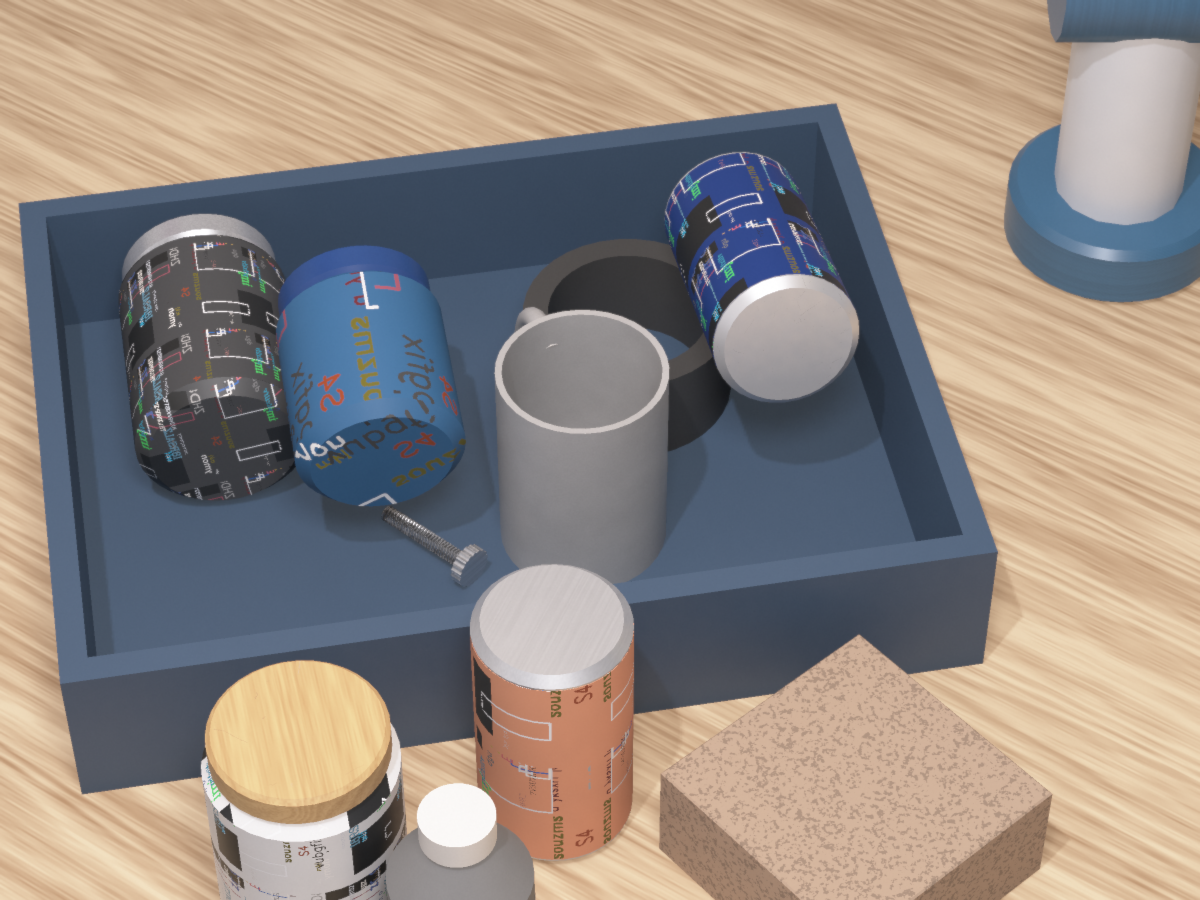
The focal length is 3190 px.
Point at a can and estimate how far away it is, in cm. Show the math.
Pixel: (760, 278)
Opposite edges: (693, 303), (827, 250)
Span in pixels = √((827 - 693)² + (303 - 250)²) = 144 px
True span ≈ 6.4 cm
Distance from the camera = focal length · true span / span in pixels = 3190 · 6.4 / 144 = 141.8 cm
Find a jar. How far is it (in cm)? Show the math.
Pixel: (205, 358)
Opposite edges: (196, 214), (213, 499)
Span in pixels = √((213 - 196)² + (499 - 214)²) = 286 px
True span ≈ 13.8 cm
Distance from the camera = focal length · true span / span in pixels = 3190 · 13.8 / 286 = 153.9 cm
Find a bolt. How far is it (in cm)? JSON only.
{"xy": [460, 559], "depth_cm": 143.5}
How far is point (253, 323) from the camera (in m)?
1.459
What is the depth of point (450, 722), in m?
1.381
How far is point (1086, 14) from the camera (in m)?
1.460
